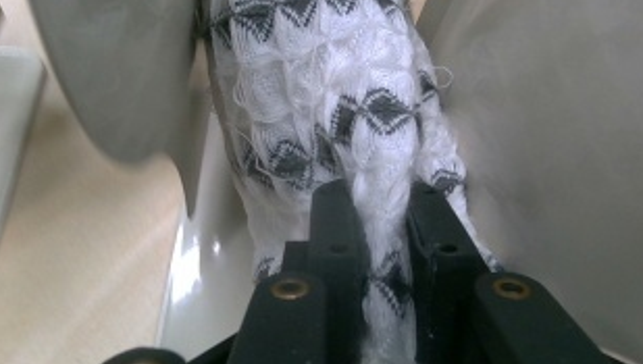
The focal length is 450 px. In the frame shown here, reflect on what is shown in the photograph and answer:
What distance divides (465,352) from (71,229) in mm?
135

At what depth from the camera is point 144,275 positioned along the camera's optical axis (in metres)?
0.152

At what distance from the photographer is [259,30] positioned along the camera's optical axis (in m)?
0.097

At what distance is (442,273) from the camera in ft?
0.242

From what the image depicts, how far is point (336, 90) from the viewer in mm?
96

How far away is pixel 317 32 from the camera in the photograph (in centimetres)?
9.7

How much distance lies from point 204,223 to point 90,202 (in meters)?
0.040

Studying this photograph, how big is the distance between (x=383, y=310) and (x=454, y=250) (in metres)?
0.018

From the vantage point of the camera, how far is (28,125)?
0.168 meters

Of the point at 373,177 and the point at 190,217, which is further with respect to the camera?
the point at 190,217

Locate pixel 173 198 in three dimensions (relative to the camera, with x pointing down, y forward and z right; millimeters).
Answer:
(6, 166, -54)

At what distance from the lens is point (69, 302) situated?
0.144 m

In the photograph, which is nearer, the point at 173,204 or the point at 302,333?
the point at 302,333

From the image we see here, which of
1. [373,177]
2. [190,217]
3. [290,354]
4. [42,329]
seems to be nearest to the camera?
[290,354]

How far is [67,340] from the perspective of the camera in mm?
139

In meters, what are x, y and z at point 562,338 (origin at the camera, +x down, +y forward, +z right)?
(0.021, 0.058, 0.032)

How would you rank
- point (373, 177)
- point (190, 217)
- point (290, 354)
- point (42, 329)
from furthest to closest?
1. point (190, 217)
2. point (42, 329)
3. point (373, 177)
4. point (290, 354)

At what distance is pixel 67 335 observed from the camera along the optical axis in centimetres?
13.9

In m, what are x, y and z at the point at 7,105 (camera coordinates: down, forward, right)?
(-0.029, 0.170, -0.117)

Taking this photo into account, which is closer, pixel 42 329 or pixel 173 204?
pixel 42 329

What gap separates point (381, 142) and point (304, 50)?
0.084 feet

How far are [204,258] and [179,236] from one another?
0.012 meters

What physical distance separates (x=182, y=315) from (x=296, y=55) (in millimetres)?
96
